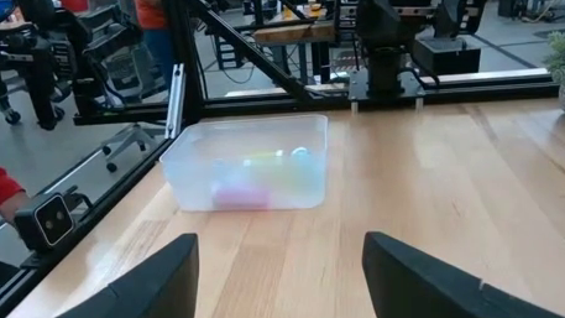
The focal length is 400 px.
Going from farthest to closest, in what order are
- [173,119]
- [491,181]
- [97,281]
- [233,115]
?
[233,115] → [173,119] → [491,181] → [97,281]

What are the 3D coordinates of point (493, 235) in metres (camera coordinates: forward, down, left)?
(0.370, 0.069, -0.189)

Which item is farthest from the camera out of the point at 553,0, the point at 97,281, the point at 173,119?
the point at 553,0

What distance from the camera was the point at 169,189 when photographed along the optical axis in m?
0.518

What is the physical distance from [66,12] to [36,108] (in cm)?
19.0

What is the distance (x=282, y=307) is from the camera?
31.0 centimetres

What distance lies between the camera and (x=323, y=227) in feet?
1.331

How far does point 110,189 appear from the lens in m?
0.518

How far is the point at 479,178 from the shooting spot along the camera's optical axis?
0.464 meters

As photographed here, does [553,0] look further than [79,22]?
Yes

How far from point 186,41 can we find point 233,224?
1.438 ft

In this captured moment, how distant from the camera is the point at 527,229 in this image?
14.70 inches

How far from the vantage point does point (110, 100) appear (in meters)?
0.853

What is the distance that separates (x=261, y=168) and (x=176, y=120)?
346 millimetres

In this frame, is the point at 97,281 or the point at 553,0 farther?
the point at 553,0

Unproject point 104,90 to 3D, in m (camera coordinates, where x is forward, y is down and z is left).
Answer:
(0.835, -0.146, 0.382)

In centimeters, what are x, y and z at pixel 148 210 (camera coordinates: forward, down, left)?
(47.1, 6.3, 16.2)

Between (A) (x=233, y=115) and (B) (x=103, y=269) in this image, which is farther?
(A) (x=233, y=115)

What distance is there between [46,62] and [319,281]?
0.605m

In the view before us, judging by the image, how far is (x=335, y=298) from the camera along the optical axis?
1.030 ft

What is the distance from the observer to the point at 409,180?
1.565 ft

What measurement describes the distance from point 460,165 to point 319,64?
9.707 feet
